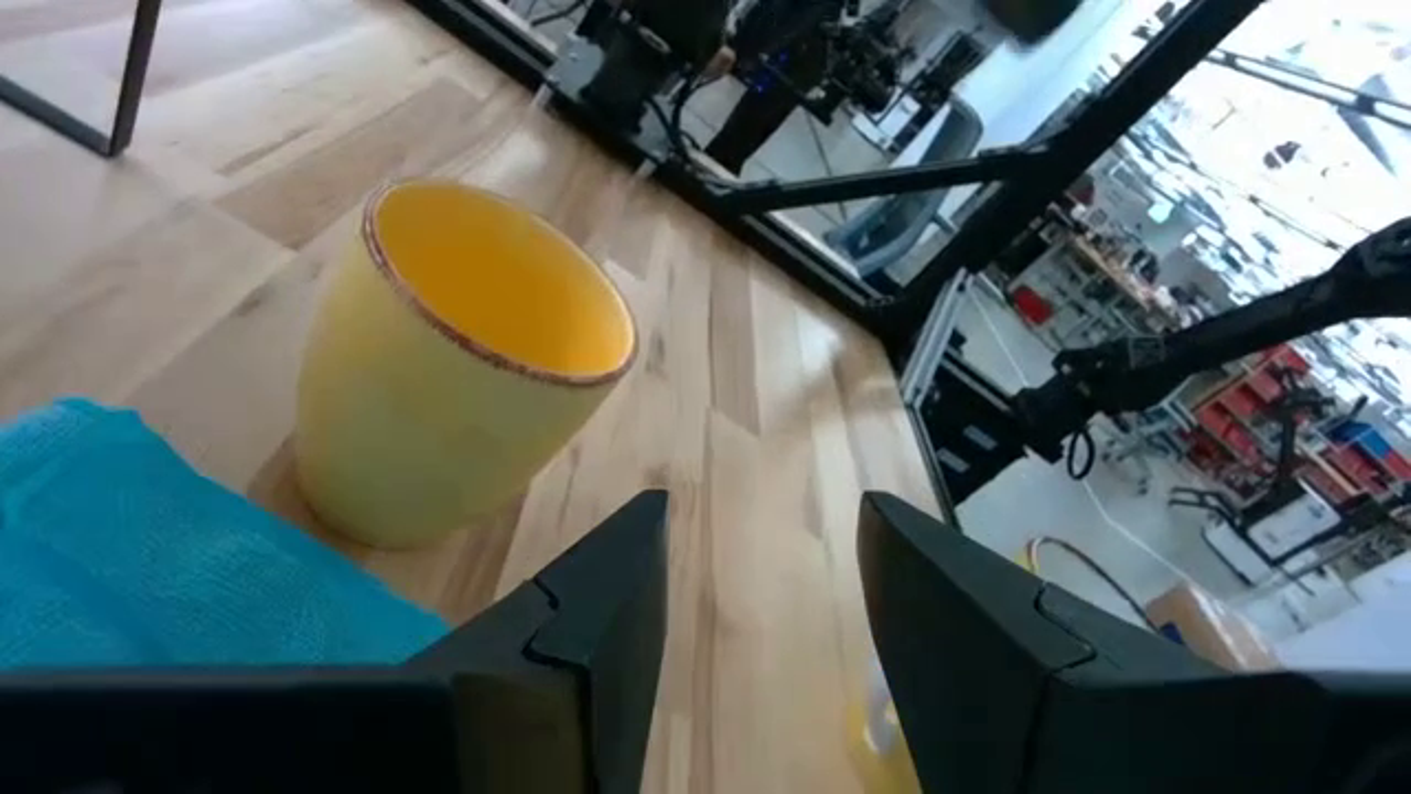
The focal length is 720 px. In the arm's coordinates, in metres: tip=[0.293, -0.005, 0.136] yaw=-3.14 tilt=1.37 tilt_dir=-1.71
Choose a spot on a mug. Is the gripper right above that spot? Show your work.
Mug: pixel (419, 417)
Where the gripper would land: below the picture
Offset right in the picture: about -0.053 m
Offset up in the picture: about 0.079 m
Picture right, in the arm's axes = (cos(yaw), sin(yaw)) = (cos(-3.14), sin(-3.14)) = (-1.000, -0.002)
Picture up, in the arm's axes = (-sin(yaw), cos(yaw)) = (0.002, -1.000)
Move = offset right * picture right + offset up * picture up = -0.053 * (-1.000, -0.002) + 0.079 * (0.002, -1.000) = (0.053, -0.079) m
Goal = tip + move = (0.293, -0.005) + (0.053, -0.079) = (0.346, -0.084) m
Length of the move = sqrt(0.053^2 + (-0.079)^2) = 0.095 m
Lined up (within 0.02 m)? 0.095 >= 0.02, so no
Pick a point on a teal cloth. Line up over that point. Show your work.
Teal cloth: pixel (159, 574)
Where the gripper would land: below the picture
Offset right in the picture: about -0.089 m
Offset up in the picture: about 0.049 m
Picture right, in the arm's axes = (cos(yaw), sin(yaw)) = (cos(-3.14), sin(-3.14)) = (-1.000, -0.002)
Picture up, in the arm's axes = (-sin(yaw), cos(yaw)) = (0.002, -1.000)
Move = offset right * picture right + offset up * picture up = -0.089 * (-1.000, -0.002) + 0.049 * (0.002, -1.000) = (0.089, -0.049) m
Goal = tip + move = (0.293, -0.005) + (0.089, -0.049) = (0.382, -0.054) m
Length of the move = sqrt(0.089^2 + (-0.049)^2) = 0.102 m
Lined up already (within 0.02 m)? 0.102 >= 0.02, so no
